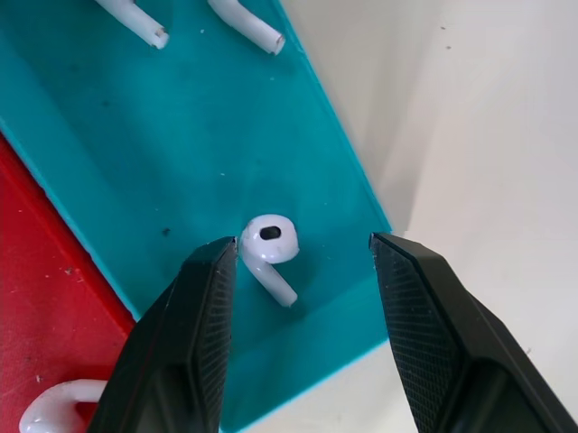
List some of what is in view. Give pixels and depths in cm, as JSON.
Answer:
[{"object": "earbud", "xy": [268, 253], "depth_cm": 10.6}, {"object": "blue tray", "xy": [181, 135], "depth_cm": 10.6}]

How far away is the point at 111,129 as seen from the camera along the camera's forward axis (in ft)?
0.33

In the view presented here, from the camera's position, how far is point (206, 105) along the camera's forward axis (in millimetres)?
107

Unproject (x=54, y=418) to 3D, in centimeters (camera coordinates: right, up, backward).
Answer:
(-6.7, -6.0, -10.5)

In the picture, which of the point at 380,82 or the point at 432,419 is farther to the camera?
the point at 380,82

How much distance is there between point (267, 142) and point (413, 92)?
0.06m

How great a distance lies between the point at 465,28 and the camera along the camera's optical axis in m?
0.13

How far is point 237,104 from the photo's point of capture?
10.8cm

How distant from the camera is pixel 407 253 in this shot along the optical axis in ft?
0.26

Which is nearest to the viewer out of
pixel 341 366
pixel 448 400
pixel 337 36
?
pixel 448 400

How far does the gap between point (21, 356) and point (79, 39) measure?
9.3 cm

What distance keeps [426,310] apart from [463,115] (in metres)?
0.09

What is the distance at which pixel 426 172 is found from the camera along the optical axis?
0.13 meters

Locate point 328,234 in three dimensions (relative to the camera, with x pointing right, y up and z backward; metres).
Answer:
(0.015, -0.006, -0.117)

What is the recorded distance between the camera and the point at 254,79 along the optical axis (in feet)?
0.35

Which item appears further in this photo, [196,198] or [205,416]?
[196,198]

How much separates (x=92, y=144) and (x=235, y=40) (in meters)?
0.05

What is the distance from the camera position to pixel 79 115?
9.7cm
